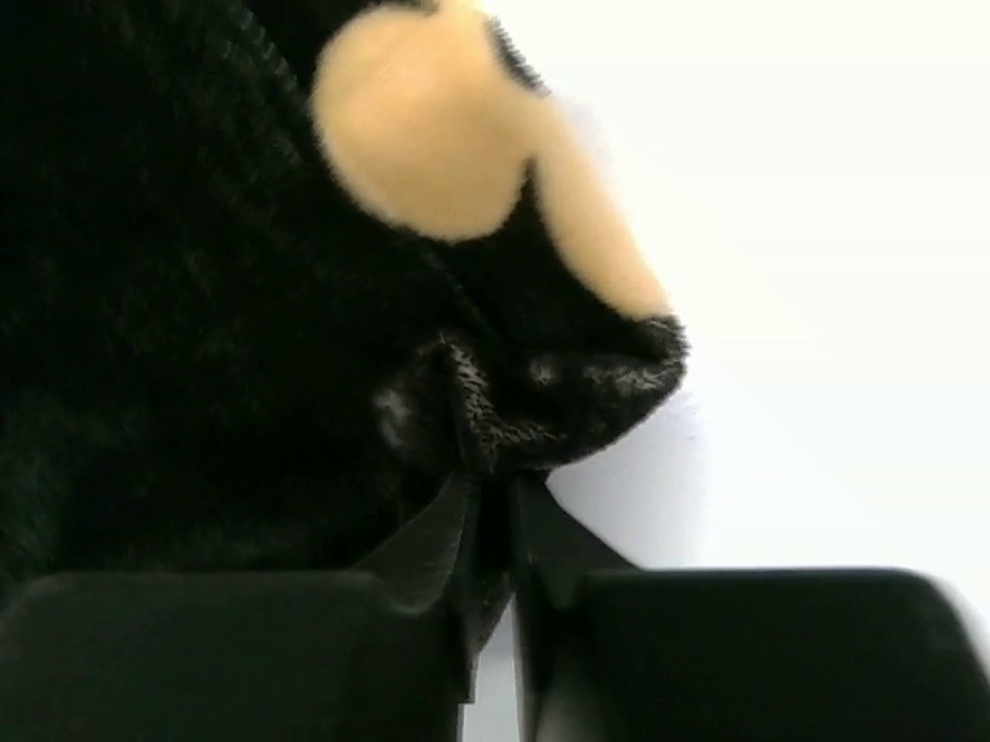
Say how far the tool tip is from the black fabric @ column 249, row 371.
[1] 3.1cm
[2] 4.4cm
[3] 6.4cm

[3] 6.4cm

